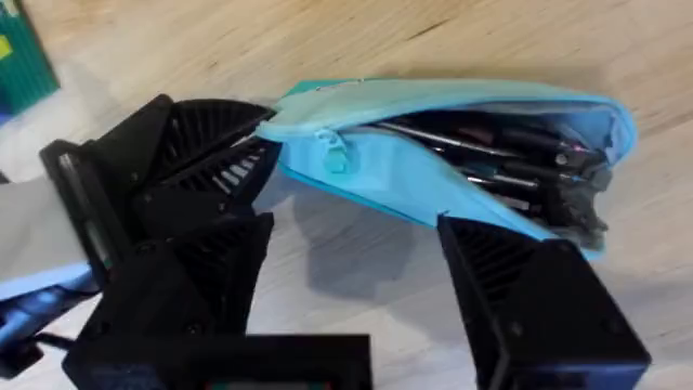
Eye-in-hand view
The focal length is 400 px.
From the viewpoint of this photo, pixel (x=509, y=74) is 11.4 inches away.
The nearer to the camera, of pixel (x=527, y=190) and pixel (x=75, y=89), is pixel (x=527, y=190).
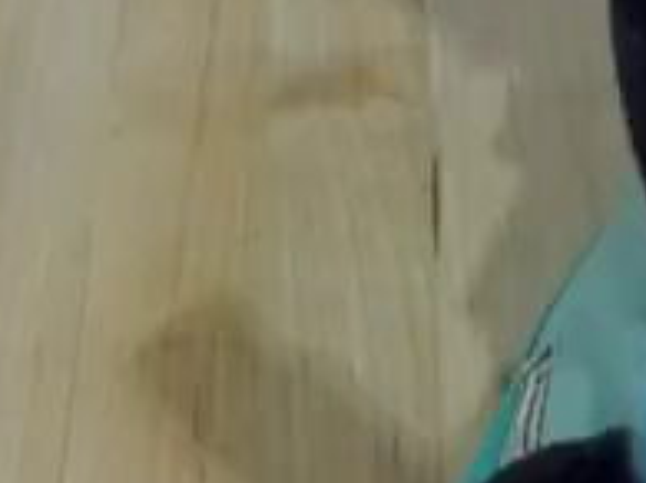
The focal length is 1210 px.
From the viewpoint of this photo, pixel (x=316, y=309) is 12.3 inches away.
